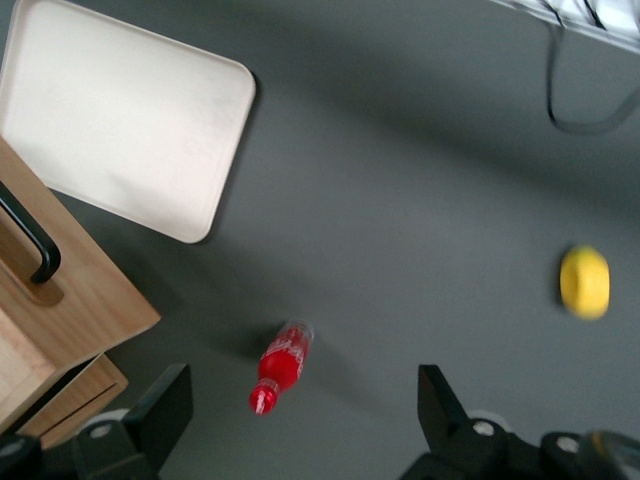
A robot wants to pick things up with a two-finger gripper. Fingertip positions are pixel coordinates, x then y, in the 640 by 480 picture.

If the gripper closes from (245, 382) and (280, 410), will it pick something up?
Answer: Yes

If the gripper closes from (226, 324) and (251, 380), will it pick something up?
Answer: No

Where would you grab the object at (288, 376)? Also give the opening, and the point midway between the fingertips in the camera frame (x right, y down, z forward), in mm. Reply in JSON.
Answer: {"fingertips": [[237, 378], [298, 403]], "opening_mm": 73, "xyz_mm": [-63, 167, 426]}

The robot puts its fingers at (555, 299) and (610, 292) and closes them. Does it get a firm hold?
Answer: Yes

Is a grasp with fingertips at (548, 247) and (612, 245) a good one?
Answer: No

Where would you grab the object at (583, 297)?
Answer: [[551, 280], [614, 276]]

